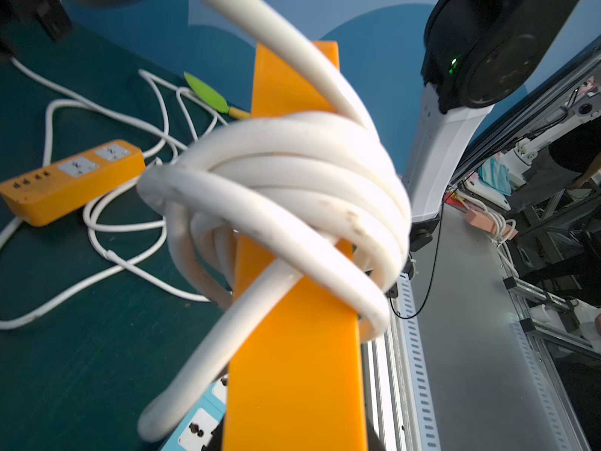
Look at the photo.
> Not the pixel distance, the real one: how far is the point at (92, 435) from the point at (508, 46)? No need to be exact.
Approximately 495mm.
> Not the pixel distance, the real one: how far is the point at (218, 367) from the point at (66, 348)? No need to be exact.
Approximately 299mm.
> Not the pixel distance, the real one: how far is the point at (481, 407) from the point at (139, 325)? No need to be exact.
Approximately 580mm.
> What distance separates the point at (139, 325) from the camera? No need to be exact.
Approximately 280mm.
> Can you see whether the point at (481, 407) or the point at (92, 435) is farther from the camera?
The point at (481, 407).
> What's the depth of the point at (66, 348) in this frame? No need to be exact.
Approximately 241mm.
> More than 500mm between the camera and the point at (508, 46)?
No.
